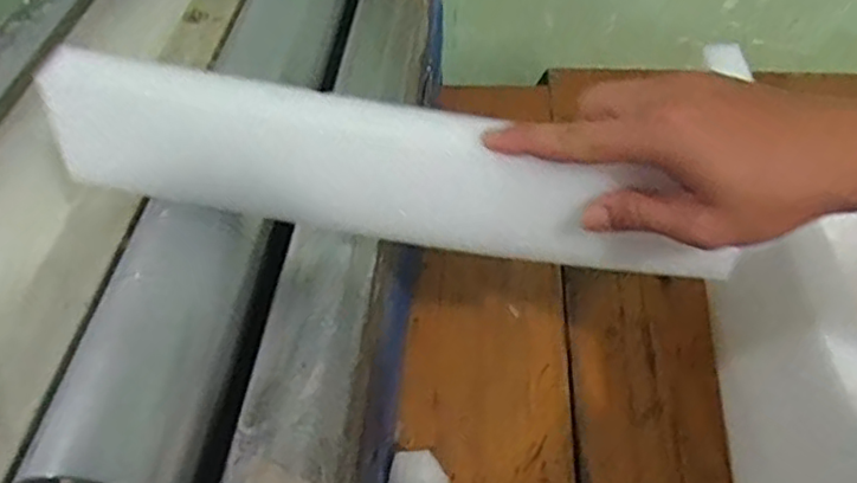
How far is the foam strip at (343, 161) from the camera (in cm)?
40.0
